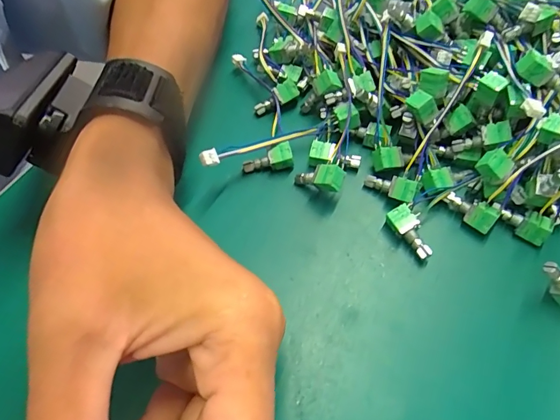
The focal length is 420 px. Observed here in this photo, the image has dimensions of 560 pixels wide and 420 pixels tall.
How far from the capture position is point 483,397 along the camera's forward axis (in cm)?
17.9

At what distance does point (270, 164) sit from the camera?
23.8 centimetres

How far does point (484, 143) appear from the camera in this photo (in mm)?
218

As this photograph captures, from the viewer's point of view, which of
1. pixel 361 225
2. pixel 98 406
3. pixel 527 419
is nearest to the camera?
pixel 98 406

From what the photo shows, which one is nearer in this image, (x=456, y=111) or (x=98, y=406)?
(x=98, y=406)

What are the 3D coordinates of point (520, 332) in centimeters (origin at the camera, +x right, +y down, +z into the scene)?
(11.0, 5.6, 19.3)

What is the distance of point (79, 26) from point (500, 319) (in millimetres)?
276

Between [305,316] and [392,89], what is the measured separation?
13.4cm

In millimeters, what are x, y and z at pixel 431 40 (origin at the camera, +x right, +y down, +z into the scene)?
(85, -95, 237)

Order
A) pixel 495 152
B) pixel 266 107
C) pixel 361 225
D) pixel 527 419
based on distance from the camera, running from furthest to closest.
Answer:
pixel 266 107
pixel 361 225
pixel 495 152
pixel 527 419

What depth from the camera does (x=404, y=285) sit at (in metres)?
0.207

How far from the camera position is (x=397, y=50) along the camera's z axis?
248 mm

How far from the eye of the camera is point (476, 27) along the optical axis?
0.771ft

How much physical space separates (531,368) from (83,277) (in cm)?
18.4

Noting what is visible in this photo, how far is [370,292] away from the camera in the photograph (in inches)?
8.07

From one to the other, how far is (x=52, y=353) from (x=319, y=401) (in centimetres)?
11.1

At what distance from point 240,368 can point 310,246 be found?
0.107m

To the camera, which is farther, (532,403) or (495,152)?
(495,152)

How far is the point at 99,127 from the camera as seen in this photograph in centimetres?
17.2

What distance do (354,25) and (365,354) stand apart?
18.7 centimetres

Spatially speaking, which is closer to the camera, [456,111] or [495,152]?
[495,152]

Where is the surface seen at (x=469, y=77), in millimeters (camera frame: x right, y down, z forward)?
(96, -67, 215)

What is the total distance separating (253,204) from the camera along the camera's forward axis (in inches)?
9.38
